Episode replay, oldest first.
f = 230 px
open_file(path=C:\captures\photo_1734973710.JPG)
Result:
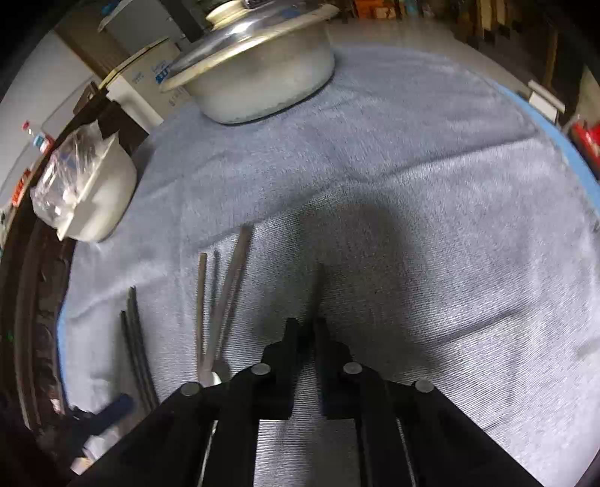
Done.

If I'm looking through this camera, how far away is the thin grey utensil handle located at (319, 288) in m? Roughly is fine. 0.13
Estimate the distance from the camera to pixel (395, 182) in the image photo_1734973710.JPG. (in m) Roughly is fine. 0.14
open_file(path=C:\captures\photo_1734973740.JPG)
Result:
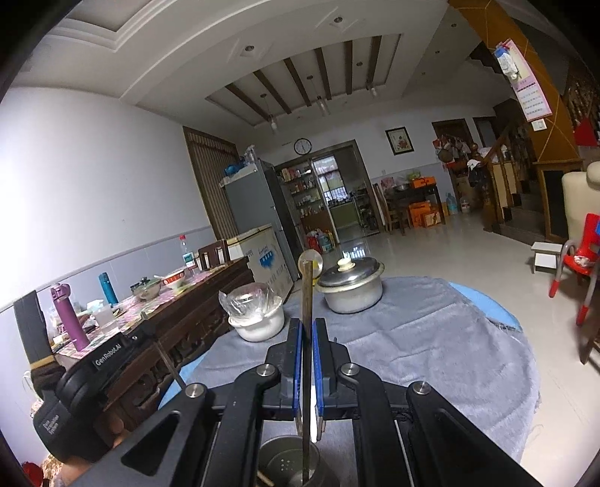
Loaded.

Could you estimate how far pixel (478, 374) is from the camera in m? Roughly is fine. 0.27
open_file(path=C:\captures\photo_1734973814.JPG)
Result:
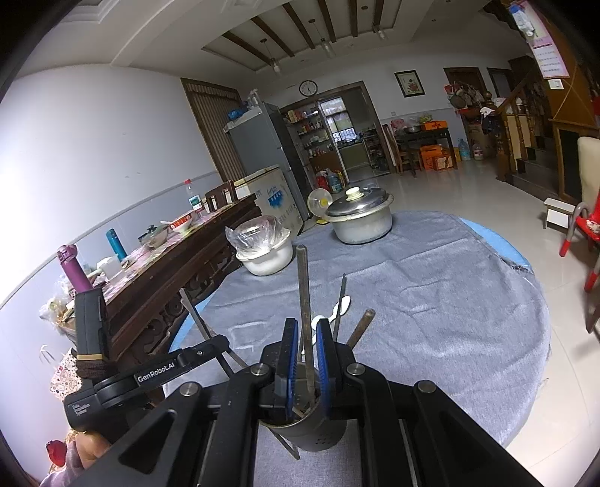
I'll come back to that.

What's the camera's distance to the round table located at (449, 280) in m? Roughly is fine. 0.37
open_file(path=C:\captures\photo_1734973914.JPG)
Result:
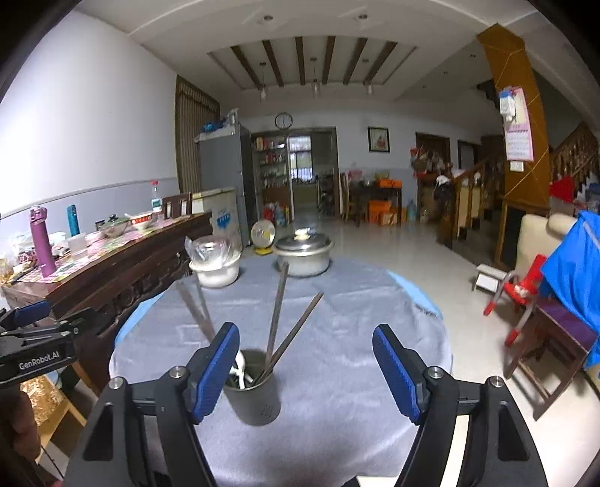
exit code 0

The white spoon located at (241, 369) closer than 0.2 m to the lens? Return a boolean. False
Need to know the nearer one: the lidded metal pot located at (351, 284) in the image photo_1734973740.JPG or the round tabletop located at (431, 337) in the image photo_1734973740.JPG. round tabletop
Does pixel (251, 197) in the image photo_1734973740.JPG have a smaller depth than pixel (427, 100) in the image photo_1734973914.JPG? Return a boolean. True
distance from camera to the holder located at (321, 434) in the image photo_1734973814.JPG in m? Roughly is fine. 0.19
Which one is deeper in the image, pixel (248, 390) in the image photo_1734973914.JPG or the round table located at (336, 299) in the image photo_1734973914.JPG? round table located at (336, 299) in the image photo_1734973914.JPG
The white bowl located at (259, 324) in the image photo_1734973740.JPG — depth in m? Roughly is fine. 0.63
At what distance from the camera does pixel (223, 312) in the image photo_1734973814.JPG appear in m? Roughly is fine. 0.59
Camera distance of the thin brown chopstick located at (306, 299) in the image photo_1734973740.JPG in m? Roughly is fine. 0.13
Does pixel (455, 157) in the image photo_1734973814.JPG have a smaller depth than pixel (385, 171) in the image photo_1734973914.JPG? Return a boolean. True
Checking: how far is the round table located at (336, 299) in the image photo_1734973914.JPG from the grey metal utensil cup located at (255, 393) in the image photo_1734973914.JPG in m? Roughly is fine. 0.41
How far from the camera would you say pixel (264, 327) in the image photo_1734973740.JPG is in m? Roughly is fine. 0.64
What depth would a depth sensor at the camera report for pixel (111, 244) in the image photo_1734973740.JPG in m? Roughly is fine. 1.25
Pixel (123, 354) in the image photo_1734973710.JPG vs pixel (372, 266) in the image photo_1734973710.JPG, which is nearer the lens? pixel (372, 266) in the image photo_1734973710.JPG
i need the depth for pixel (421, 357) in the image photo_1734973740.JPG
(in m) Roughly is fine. 0.38
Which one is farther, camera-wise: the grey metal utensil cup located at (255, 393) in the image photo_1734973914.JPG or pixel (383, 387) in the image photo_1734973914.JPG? pixel (383, 387) in the image photo_1734973914.JPG
